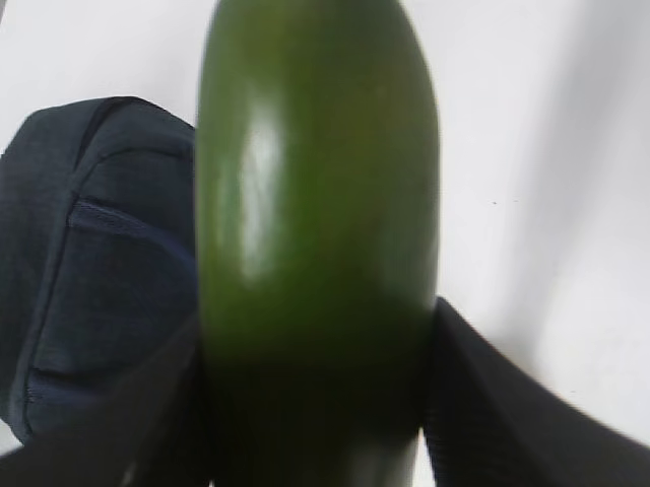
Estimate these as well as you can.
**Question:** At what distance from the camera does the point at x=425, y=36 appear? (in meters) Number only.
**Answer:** 0.415

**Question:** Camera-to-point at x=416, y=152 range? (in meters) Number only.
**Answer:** 0.085

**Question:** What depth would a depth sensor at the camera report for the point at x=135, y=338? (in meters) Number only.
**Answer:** 0.274

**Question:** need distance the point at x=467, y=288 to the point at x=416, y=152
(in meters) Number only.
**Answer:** 0.312

